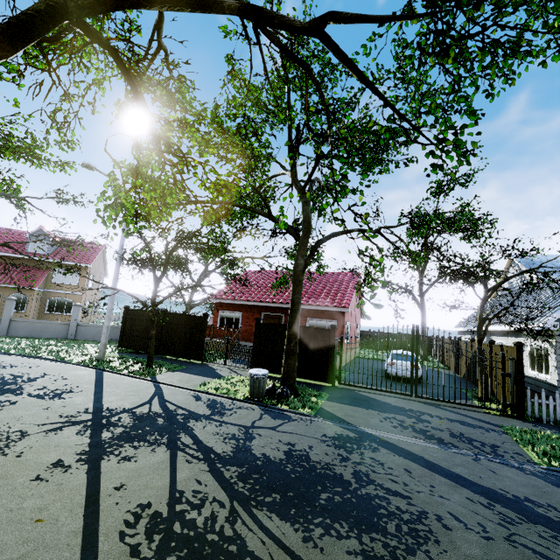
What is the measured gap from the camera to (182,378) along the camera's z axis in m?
11.4

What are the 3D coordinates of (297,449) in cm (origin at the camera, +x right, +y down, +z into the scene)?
(37, 369, 611)

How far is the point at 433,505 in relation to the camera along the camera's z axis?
4.55 metres

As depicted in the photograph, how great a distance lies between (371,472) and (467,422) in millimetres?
5574

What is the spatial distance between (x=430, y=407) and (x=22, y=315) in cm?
3199

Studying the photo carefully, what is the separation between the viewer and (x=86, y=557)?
3035 millimetres

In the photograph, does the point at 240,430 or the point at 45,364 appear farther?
the point at 45,364

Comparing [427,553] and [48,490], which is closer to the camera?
[427,553]

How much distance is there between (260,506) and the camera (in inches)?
163

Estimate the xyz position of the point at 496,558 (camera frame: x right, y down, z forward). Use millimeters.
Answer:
(2749, 3538, 3555)

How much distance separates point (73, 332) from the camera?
19531 mm

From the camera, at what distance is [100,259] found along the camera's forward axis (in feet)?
111

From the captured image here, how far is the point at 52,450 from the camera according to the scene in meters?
5.13

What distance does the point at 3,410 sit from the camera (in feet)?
21.8

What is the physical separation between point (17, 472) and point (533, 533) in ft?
25.8

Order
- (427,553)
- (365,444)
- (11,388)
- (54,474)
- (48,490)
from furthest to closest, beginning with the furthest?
1. (11,388)
2. (365,444)
3. (54,474)
4. (48,490)
5. (427,553)

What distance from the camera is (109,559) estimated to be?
3.04 m

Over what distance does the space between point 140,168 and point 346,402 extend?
954 cm

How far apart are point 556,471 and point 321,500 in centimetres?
592

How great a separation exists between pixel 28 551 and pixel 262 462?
3406 millimetres

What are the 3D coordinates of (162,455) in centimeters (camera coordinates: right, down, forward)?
(-223, 332, 530)

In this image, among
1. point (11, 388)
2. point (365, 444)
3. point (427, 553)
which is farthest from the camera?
point (11, 388)
